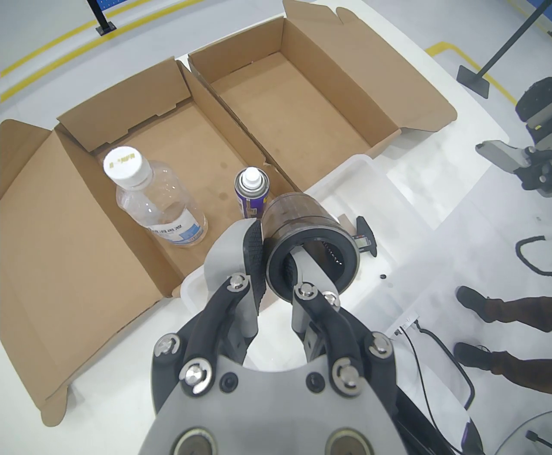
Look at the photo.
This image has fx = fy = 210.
Depth of the surface at column 280, row 313 from the viewer?
12.4 inches
What is the depth value of the surface at column 230, row 288?
3.6 inches
camera to the surface at column 206, row 245 distance pls
12.9 inches
